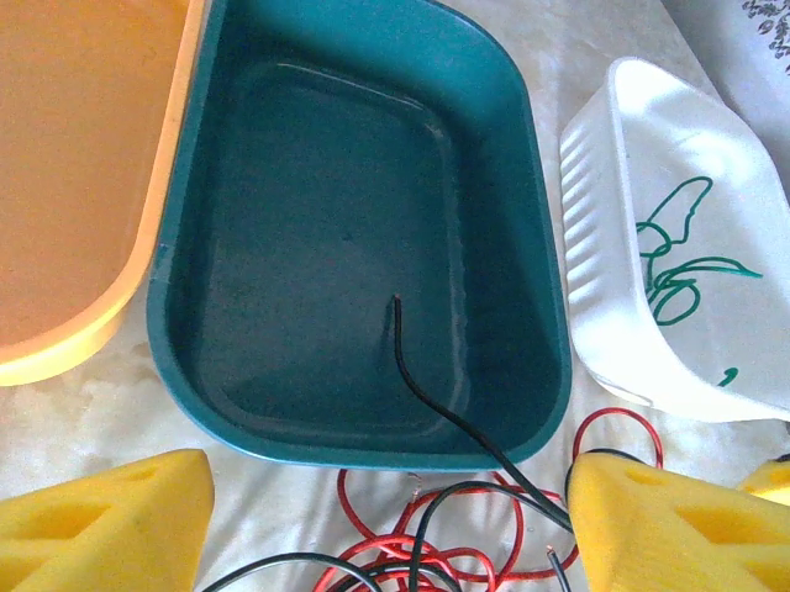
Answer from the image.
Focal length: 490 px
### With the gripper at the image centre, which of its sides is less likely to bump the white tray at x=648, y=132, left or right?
left

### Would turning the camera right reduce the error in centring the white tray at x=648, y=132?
yes

